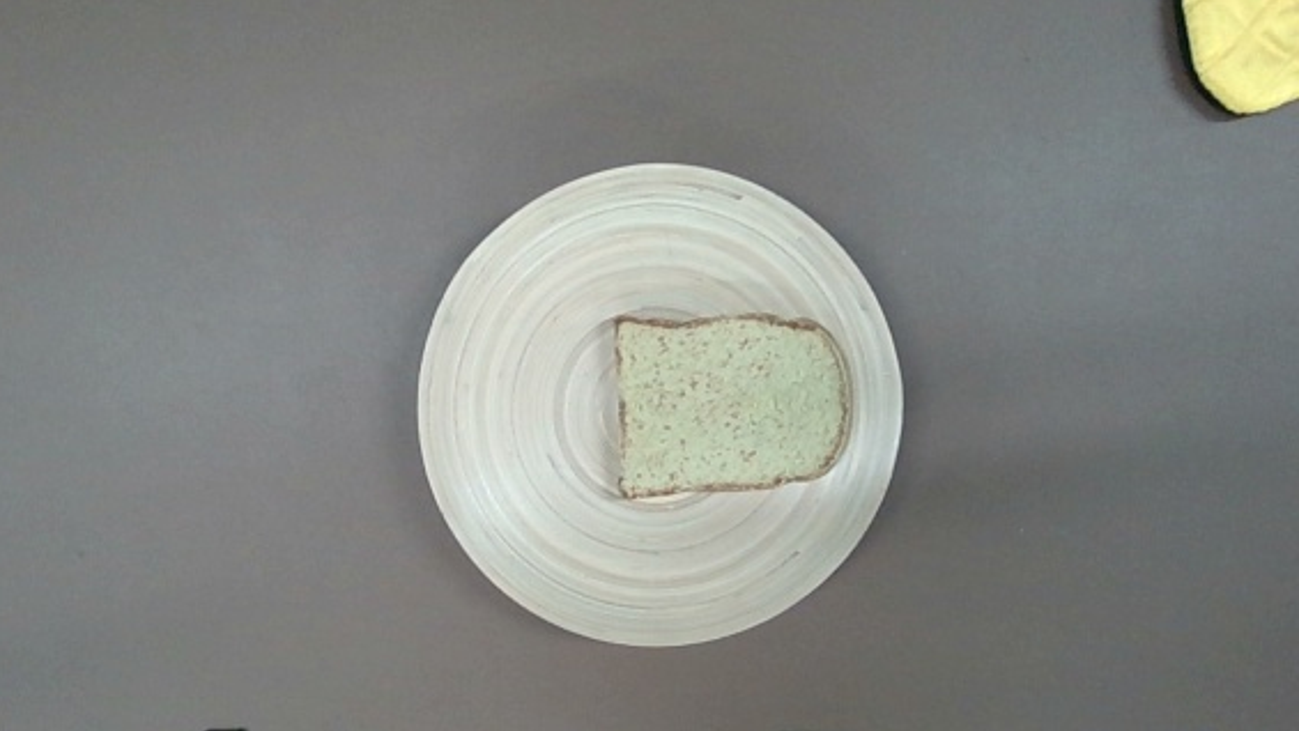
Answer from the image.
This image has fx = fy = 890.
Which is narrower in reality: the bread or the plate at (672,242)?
The bread
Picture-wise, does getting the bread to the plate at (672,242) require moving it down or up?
Up
